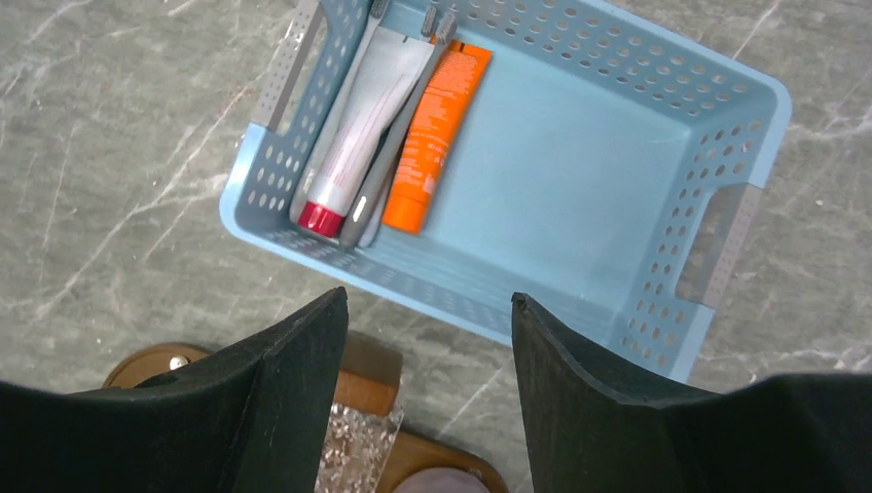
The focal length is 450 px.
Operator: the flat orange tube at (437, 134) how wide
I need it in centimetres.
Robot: That'd be about 3 centimetres.
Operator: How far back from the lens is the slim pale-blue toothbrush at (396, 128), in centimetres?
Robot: 32 centimetres.
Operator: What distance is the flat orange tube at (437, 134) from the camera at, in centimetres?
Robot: Its depth is about 32 centimetres.
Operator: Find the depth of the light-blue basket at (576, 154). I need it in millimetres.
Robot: The camera is 346 millimetres from the light-blue basket at (576, 154).
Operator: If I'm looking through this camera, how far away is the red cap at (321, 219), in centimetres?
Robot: I'd estimate 31 centimetres.
